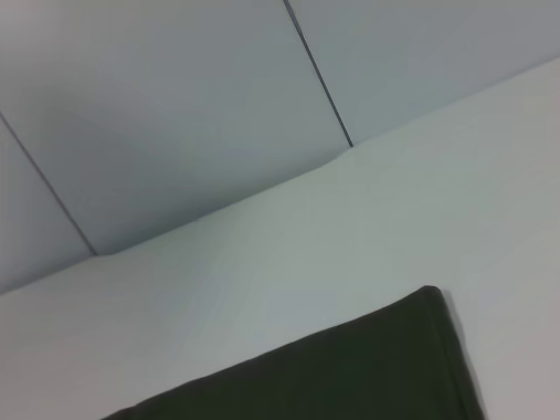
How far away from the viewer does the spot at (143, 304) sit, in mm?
738 mm

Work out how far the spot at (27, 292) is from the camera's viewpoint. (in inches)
37.3 in

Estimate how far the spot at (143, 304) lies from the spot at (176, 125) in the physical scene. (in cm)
22.7 cm

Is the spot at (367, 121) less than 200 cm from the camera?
yes

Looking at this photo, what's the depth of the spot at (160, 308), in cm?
71.0 cm

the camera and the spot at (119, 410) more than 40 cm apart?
yes

